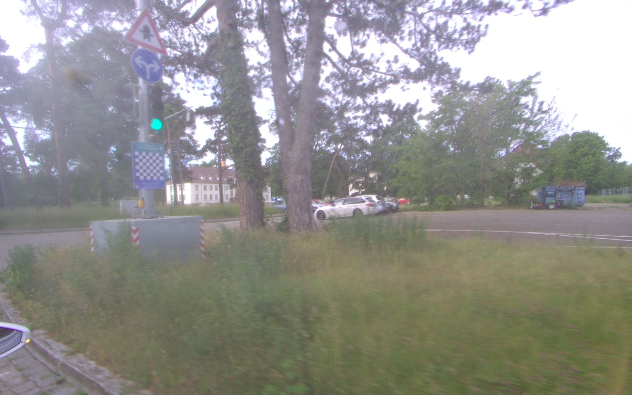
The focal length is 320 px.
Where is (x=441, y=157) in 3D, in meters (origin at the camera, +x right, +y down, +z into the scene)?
(10.76, -3.79, 27.81)

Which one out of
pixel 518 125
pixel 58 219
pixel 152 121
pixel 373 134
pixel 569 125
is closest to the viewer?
pixel 152 121

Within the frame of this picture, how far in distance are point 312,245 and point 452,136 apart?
2256 cm

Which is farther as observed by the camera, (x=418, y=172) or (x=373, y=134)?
(x=418, y=172)

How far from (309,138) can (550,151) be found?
21.1 m

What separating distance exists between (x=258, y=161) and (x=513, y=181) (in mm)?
23710

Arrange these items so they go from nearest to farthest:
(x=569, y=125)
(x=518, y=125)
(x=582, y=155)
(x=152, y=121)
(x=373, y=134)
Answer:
(x=152, y=121)
(x=373, y=134)
(x=569, y=125)
(x=518, y=125)
(x=582, y=155)

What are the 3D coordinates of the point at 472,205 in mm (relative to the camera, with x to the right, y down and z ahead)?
(13097, 142, 27175)

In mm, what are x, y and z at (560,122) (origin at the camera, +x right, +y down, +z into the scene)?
(18254, -5818, 24196)

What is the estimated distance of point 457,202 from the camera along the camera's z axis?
25700mm

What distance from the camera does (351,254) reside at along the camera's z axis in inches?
230

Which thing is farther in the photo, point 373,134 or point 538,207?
point 538,207

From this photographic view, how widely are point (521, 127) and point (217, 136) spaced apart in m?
31.3

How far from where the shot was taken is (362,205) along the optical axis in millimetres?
21406

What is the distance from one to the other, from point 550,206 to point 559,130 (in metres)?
5.32

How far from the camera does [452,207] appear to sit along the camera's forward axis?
1054 inches

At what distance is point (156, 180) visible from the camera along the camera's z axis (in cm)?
627

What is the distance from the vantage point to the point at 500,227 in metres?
11.3

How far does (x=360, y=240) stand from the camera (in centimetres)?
652

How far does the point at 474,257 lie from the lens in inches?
201

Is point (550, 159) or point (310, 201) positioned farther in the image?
point (550, 159)

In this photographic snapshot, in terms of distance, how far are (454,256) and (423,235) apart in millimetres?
1012

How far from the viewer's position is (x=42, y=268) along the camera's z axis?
5.76 meters
